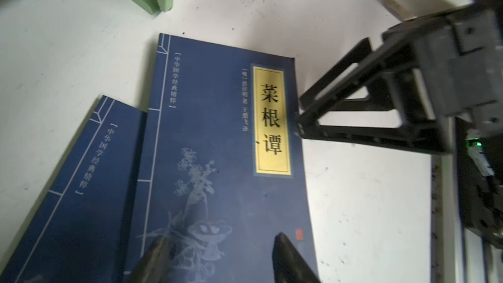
Query: If the two vertical halves of the frame changed places, would the navy book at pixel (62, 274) be found to the right of the centre line?
Result: yes
Query: After the wrist spins the camera 360 degrees about its viewing axis, where does the navy book appear, right or left?
Result: left
